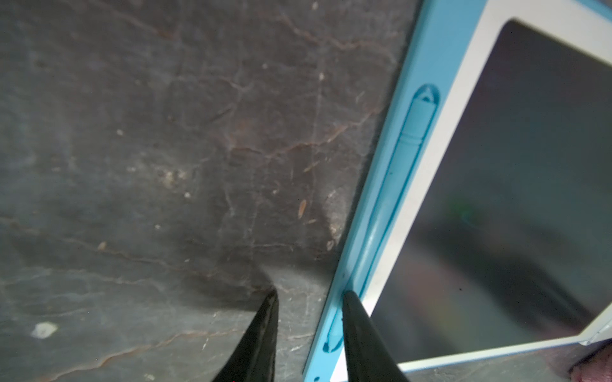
> How far do I need to slide sideways to line up with the stylus @ (406, 159)?
(1) left 3cm (2) right 3cm
2
> how about the stylus @ (406, 159), up or down from the gripper's centerline in the gripper cam?
(1) down (2) up
2
> How far is the stylus @ (406, 159) beyond where the jaws currently end, along the gripper axis, in centimeters? No need to be exact.
1cm
